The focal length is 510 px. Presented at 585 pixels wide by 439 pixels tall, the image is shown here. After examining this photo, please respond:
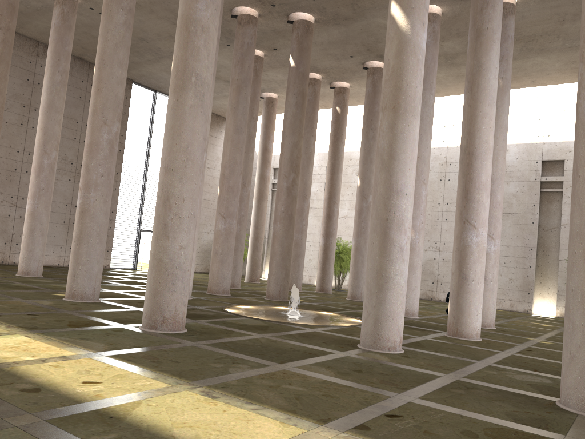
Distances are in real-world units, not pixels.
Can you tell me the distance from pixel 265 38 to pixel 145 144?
11.4 m

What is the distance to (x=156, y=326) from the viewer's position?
30.1ft

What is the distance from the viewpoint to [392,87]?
9812 millimetres

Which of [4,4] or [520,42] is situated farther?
[520,42]

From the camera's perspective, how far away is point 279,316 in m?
13.4

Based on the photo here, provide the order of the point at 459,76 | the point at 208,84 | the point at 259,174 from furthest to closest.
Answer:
the point at 259,174 → the point at 459,76 → the point at 208,84

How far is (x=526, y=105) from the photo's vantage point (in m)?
25.1

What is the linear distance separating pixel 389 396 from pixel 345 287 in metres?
23.6

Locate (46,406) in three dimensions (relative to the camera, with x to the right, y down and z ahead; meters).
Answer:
(-2.26, 1.72, 4.66)

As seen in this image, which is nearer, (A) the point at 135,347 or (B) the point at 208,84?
(A) the point at 135,347

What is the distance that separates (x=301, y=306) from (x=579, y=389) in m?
11.0

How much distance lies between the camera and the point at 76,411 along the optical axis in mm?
4613

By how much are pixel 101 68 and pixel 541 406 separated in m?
11.9

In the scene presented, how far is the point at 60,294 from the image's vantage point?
44.1ft

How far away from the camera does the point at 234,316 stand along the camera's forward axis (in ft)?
40.9

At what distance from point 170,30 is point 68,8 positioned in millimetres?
4063

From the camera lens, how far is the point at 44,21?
2152cm

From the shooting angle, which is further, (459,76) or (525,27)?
(459,76)

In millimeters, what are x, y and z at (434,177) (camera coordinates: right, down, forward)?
(7674, -2270, 27386)

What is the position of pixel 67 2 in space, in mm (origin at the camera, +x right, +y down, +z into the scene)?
(-8281, -7966, 18614)

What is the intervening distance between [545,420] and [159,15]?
63.1ft

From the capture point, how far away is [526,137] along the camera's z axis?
24.9 meters

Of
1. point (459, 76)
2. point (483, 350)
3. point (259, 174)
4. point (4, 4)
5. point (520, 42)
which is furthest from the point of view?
point (259, 174)
